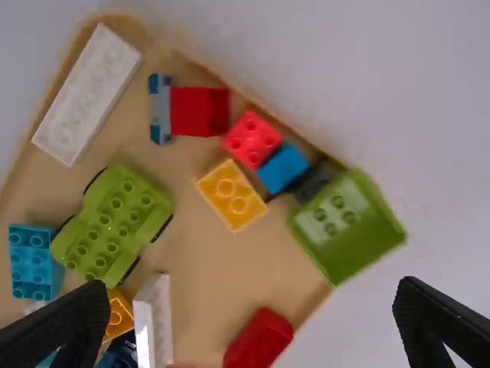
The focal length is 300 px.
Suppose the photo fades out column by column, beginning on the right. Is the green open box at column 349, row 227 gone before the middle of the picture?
Yes.

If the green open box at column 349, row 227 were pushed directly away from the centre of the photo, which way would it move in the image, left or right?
Right.

